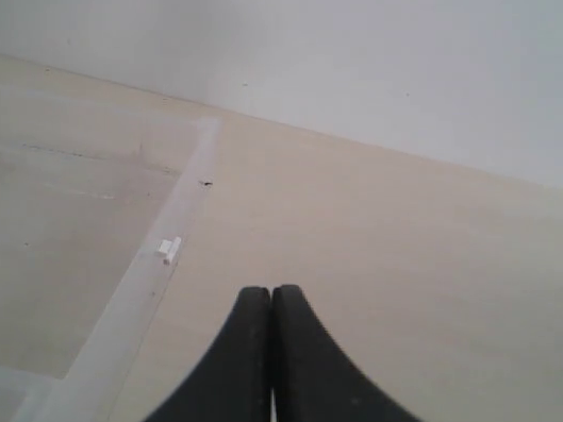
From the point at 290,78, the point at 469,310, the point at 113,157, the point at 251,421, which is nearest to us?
the point at 251,421

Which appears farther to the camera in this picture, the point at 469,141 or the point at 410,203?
the point at 469,141

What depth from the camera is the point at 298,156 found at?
2.070ft

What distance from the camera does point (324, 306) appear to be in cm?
41.6

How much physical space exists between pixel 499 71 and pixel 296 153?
0.253 m

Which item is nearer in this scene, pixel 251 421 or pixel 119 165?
pixel 251 421

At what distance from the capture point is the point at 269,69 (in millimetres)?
664

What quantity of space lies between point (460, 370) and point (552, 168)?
396 millimetres

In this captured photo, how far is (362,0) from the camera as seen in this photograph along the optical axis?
1.937 ft

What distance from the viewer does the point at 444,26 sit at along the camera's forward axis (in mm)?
592

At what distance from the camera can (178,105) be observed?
0.699m

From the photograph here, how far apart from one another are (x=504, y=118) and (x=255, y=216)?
351mm

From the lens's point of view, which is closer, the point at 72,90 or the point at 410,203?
the point at 410,203

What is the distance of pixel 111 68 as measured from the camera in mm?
706

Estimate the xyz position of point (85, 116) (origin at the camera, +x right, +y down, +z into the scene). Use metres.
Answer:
(-0.191, -0.092, 0.502)

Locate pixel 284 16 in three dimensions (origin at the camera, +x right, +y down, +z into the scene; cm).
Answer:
(0.4, -23.3, 61.8)

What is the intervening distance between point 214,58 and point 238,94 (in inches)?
2.22

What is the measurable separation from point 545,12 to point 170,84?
18.00 inches

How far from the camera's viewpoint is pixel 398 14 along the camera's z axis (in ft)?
1.946

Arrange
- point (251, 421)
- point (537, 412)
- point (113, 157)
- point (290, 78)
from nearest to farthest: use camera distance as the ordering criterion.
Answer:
point (251, 421) < point (537, 412) < point (113, 157) < point (290, 78)

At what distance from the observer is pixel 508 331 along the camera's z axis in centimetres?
43.6

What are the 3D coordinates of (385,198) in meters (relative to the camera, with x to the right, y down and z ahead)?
(0.115, -0.014, 0.582)

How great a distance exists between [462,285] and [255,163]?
25.4cm
